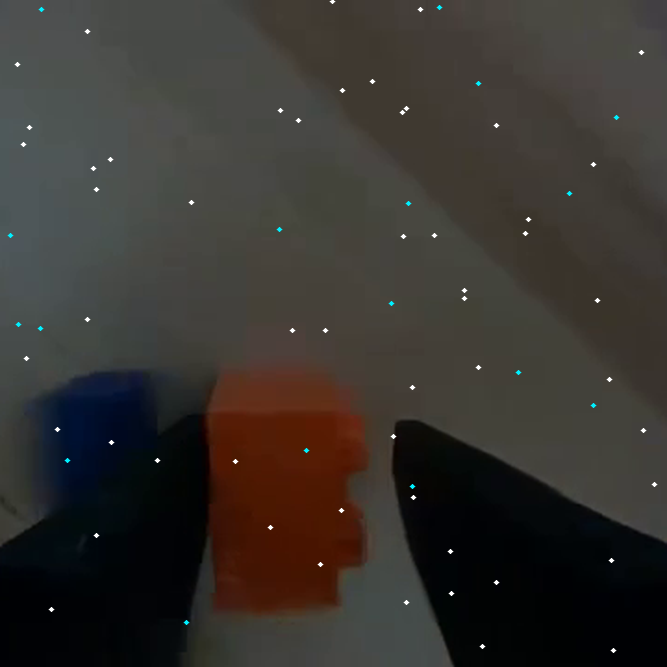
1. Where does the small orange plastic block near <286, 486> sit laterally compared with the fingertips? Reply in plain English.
Roughly 0.6 centimeters to the left for the small orange plastic block near <286, 486>.
